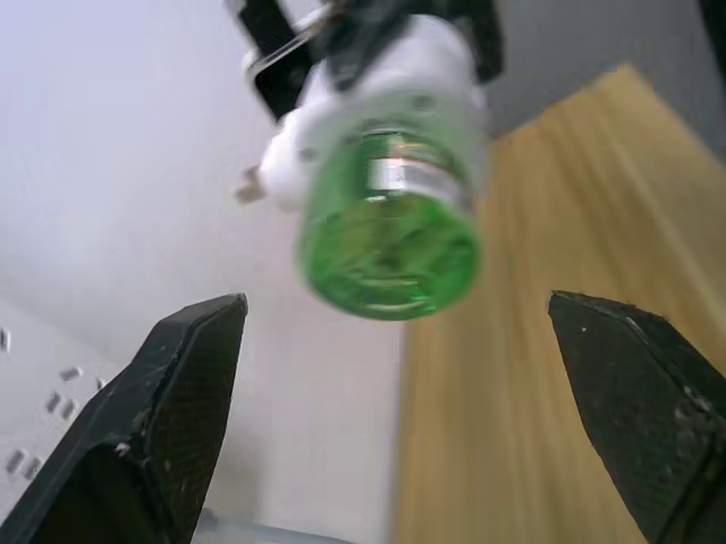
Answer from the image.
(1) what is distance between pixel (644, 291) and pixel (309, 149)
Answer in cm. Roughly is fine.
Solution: 30 cm
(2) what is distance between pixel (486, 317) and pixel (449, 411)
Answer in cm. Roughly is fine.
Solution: 9 cm
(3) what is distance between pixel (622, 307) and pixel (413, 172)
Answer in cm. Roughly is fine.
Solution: 5 cm
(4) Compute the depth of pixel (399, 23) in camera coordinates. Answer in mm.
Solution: 135 mm
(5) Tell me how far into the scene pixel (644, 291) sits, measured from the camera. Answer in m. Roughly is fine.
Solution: 0.32 m
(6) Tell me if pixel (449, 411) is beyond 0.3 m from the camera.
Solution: yes
